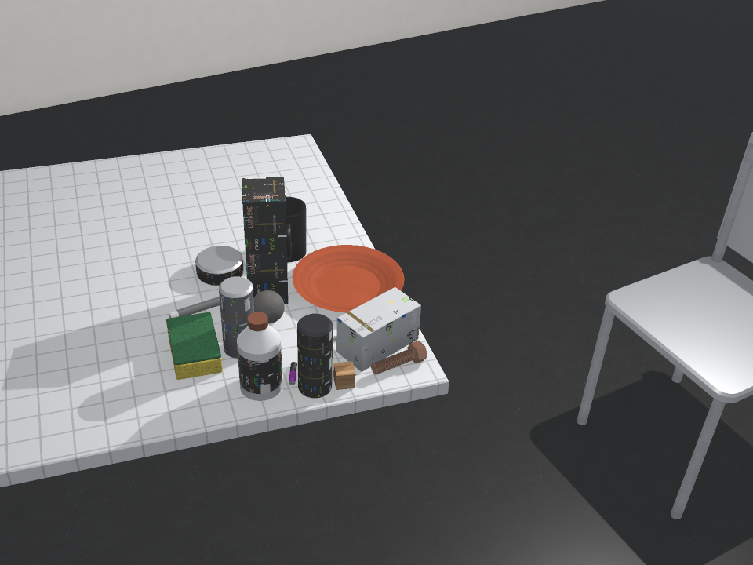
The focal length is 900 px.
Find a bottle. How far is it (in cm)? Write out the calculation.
Location: (260, 359)
Opposite edges: (237, 357), (281, 354)
Span in the image = sqrt((281 - 237)^2 + (357 - 354)^2) = 44 px
Real span ≈ 6.4 cm
Depth = focal length * real span / span in the image = 900 * 6.4 / 44 = 130.9 cm
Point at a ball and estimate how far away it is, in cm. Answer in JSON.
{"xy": [269, 304], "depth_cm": 150.7}
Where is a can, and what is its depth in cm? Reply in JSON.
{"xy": [219, 264], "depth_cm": 161.2}
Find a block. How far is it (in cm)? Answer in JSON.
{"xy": [344, 375], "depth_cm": 140.7}
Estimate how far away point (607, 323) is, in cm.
238.5
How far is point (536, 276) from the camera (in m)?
3.183
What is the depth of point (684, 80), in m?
4.548
